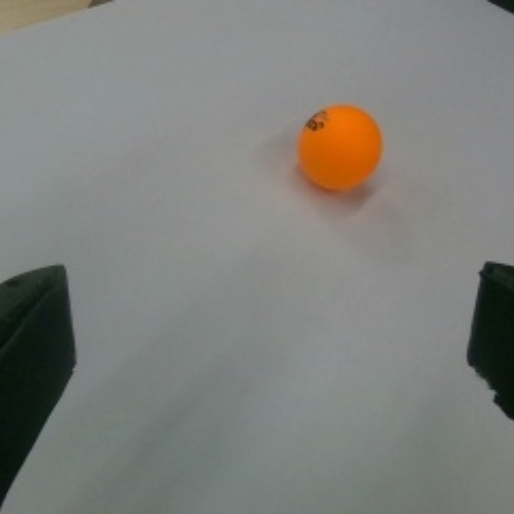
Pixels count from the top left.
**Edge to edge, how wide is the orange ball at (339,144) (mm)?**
About 38 mm

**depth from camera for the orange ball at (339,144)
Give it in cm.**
About 20.9 cm

